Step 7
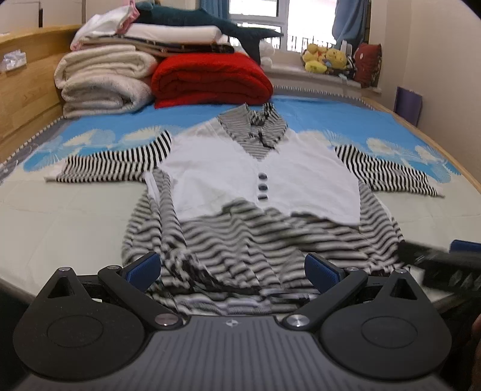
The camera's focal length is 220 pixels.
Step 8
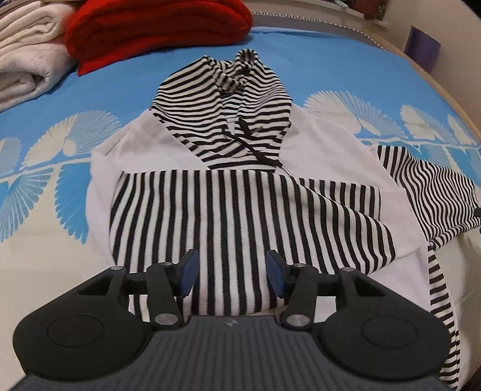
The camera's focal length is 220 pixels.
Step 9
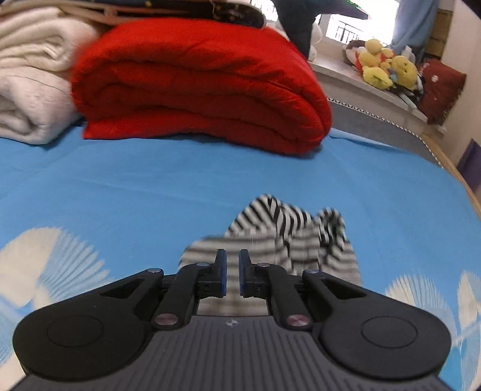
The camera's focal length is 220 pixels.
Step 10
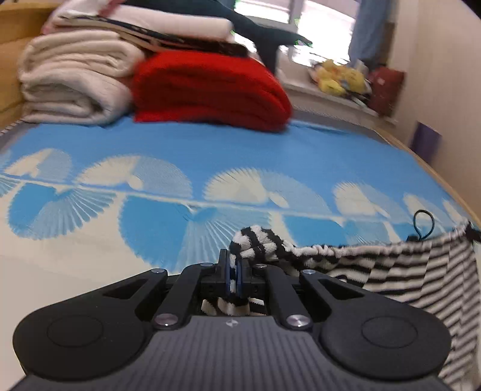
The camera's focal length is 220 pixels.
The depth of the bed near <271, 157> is 633 millimeters.
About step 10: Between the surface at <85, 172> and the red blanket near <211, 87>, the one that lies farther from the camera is the red blanket near <211, 87>.
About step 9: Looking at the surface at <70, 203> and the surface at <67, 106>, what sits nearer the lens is the surface at <70, 203>.
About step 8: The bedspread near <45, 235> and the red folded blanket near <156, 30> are 596 millimeters apart.
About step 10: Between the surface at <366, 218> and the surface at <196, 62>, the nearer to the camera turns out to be the surface at <366, 218>.
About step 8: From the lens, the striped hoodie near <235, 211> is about 281 millimeters away.
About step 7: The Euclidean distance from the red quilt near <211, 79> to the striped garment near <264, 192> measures 721 millimeters.
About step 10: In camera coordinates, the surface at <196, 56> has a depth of 625 millimeters.
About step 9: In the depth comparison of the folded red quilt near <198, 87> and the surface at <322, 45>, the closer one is the folded red quilt near <198, 87>.
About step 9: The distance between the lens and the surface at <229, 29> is 339 millimeters.
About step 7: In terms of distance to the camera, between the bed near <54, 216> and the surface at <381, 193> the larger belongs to the surface at <381, 193>.
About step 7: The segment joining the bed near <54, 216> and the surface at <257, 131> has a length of 660 millimeters.
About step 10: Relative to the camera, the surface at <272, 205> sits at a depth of 446 millimeters.
